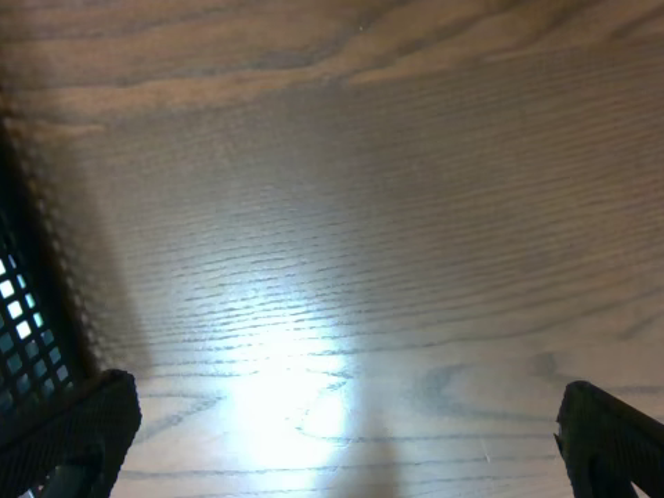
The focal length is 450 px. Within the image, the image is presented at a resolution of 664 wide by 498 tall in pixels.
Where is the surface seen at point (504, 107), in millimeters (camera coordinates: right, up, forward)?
(96, 79, 245)

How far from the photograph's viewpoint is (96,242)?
10.96 inches

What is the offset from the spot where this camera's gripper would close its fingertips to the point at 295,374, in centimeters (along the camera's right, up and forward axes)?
(-2.6, -4.8, 20.1)

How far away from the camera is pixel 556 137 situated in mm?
248

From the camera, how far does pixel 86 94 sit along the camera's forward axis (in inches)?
10.04

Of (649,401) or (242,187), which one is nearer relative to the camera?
(242,187)

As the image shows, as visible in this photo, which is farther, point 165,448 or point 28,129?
point 165,448

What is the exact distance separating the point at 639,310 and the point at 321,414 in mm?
214

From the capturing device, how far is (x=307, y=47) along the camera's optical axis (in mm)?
243

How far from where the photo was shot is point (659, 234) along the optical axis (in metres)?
0.26

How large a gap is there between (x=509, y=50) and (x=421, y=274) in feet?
0.44

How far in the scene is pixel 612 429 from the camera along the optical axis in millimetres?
75

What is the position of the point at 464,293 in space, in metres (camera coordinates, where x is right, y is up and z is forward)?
(0.082, -0.028, 0.275)

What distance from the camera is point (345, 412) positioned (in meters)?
0.30

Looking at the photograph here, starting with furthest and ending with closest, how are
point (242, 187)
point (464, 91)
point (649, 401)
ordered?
point (649, 401) > point (242, 187) > point (464, 91)

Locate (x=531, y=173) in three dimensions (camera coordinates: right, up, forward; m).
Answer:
(0.115, 0.043, 0.254)

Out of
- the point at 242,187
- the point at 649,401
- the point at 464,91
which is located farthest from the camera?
the point at 649,401

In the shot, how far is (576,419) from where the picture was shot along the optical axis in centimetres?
8.7

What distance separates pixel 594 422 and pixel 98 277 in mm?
282

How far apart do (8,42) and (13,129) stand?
47 millimetres

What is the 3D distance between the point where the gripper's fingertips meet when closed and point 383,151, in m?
0.19

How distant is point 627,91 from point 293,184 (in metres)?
0.19

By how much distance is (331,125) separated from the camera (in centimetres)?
25.3

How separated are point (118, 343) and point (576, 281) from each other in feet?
0.96

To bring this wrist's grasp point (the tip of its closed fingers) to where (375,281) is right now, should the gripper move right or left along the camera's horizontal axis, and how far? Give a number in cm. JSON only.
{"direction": "right", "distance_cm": 2.4}

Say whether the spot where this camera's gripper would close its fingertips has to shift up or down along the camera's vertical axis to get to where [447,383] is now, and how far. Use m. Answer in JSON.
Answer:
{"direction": "down", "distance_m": 0.054}
